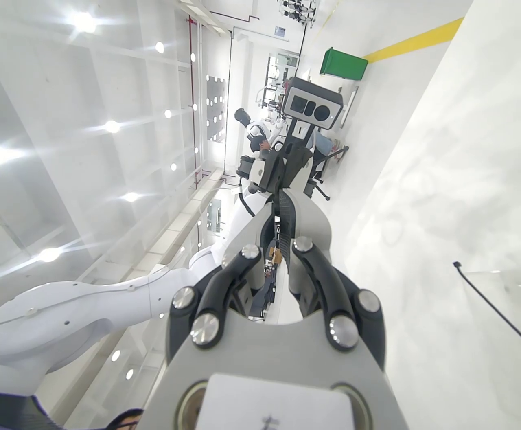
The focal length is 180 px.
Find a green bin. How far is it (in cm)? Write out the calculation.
Pixel: (344, 65)
Edge pixels: (322, 60), (364, 72)
Size in the image = √((364 − 322)² + (72 − 60)²) = 44 px
True size ≈ 49.5 cm
Depth = focal length × true size ÷ size in the image = 180 × 49.5 ÷ 44 = 202.5 cm
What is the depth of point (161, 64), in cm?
471.1
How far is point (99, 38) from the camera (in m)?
3.381
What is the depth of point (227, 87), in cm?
670.9
